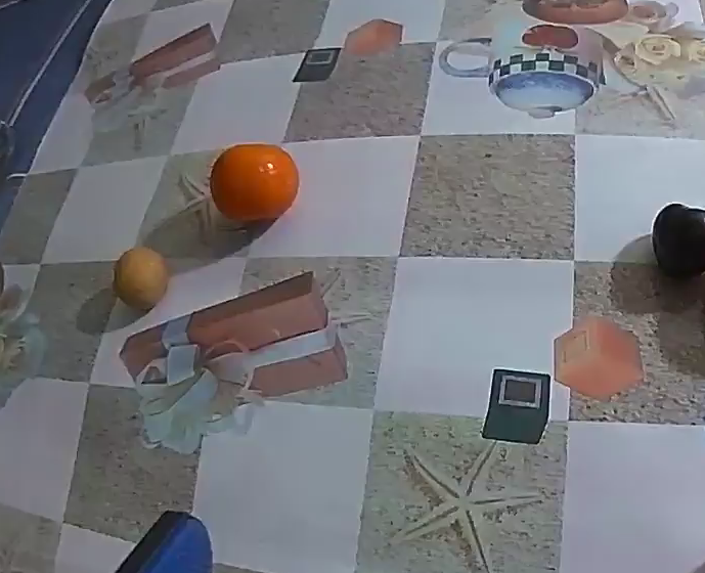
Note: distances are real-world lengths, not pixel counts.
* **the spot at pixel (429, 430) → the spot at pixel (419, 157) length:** 119mm.
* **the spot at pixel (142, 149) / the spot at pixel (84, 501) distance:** 184mm.
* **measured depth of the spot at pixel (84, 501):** 239mm.
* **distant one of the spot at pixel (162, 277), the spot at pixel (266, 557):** The spot at pixel (162, 277).
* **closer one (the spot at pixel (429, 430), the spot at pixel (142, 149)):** The spot at pixel (429, 430).
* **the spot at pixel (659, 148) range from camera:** 234mm.
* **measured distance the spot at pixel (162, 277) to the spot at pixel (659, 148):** 217mm.
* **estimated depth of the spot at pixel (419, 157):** 266mm.
